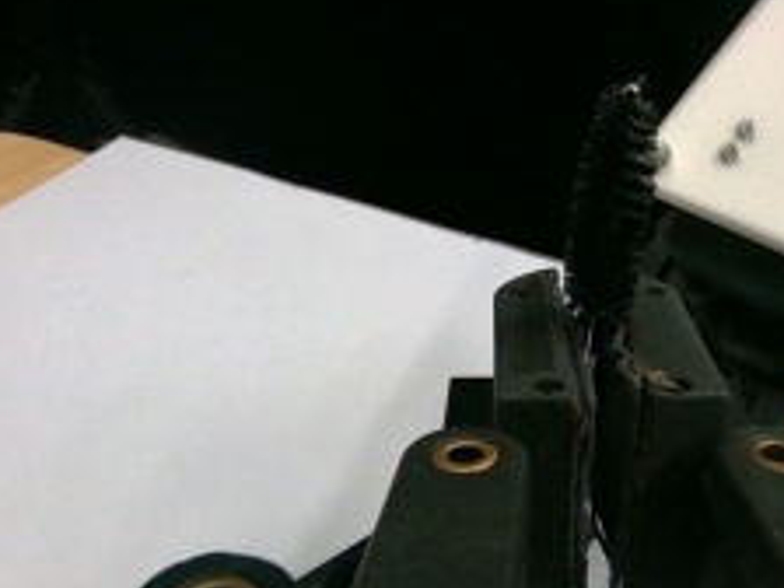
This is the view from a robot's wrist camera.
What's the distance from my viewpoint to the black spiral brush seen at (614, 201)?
8.8 cm.

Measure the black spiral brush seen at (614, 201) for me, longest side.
3.2 cm.

